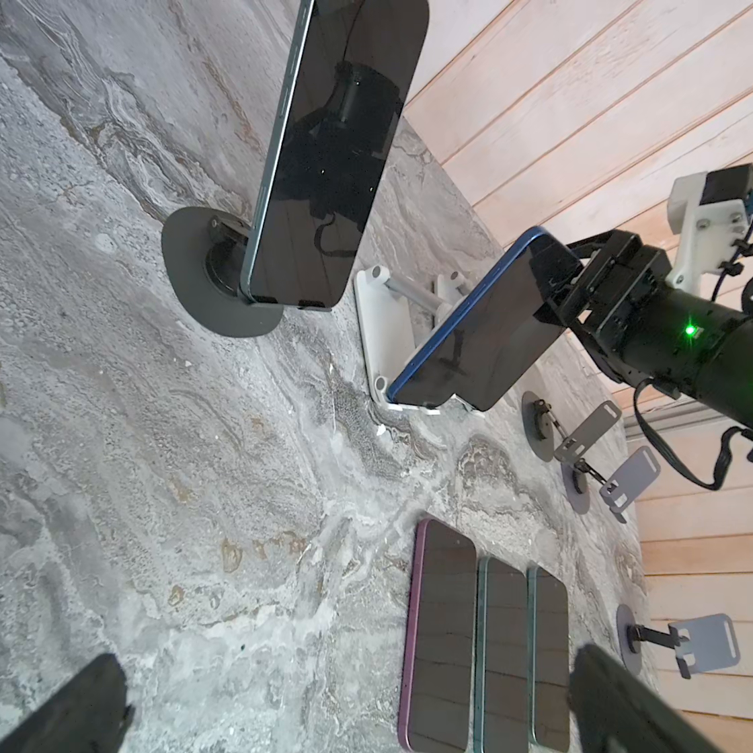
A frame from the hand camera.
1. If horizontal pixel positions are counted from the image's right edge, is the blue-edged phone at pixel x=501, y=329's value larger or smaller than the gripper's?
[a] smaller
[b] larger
a
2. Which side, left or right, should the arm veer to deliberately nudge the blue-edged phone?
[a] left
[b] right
b
